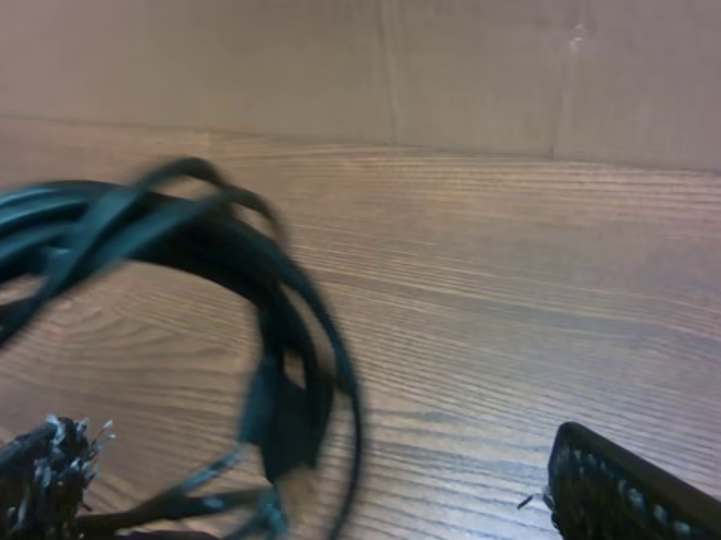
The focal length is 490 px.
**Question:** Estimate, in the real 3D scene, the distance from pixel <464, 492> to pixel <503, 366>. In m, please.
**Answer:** 0.090 meters

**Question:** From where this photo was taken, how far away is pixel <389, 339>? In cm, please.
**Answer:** 37.7 centimeters

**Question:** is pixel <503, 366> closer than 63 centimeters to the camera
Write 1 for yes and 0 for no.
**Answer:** 1

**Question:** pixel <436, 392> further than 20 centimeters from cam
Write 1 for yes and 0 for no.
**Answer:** 1

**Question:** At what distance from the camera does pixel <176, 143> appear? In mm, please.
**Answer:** 583 millimeters

